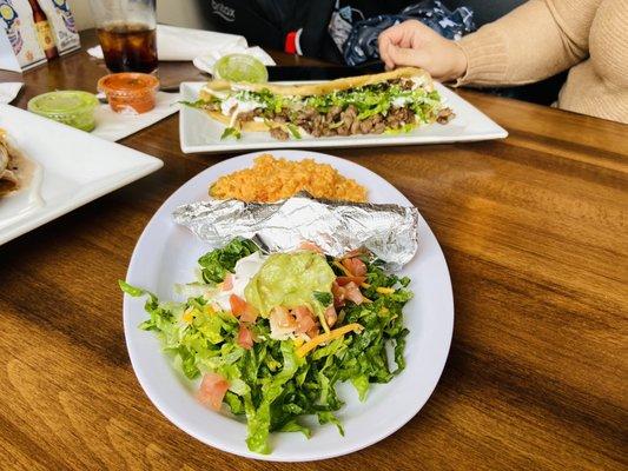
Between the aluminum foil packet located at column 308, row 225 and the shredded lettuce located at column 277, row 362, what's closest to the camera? the shredded lettuce
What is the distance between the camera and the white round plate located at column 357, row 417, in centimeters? 40.8 cm
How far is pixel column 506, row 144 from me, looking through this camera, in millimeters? 688 mm
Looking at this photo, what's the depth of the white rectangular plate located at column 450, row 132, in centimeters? 69.5 cm
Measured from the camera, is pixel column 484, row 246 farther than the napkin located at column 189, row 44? no
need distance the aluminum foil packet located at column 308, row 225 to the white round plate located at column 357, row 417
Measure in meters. 0.149 m
